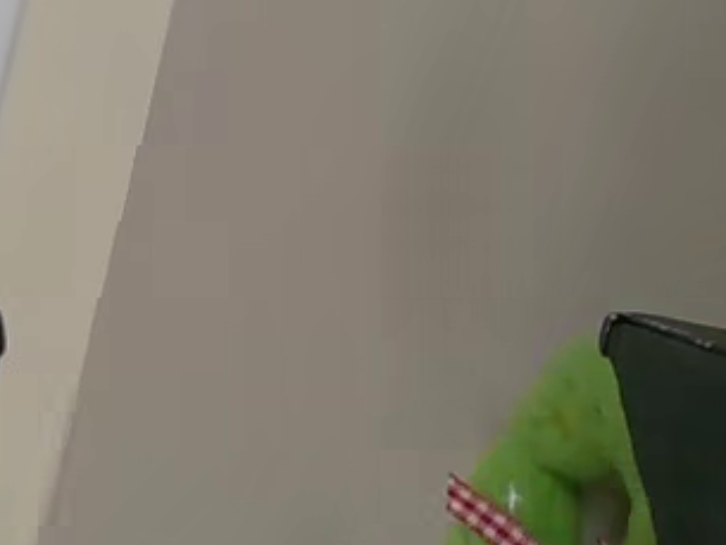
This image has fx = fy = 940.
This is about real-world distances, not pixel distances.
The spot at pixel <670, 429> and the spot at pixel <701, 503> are 8 mm apart.
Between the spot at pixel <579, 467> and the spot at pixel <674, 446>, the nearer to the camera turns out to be the spot at pixel <674, 446>.
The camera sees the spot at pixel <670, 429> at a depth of 96 mm.
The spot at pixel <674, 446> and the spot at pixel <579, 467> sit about 104 mm from each other.
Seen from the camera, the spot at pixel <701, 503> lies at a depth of 90 mm.
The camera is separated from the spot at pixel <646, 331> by 103 mm.
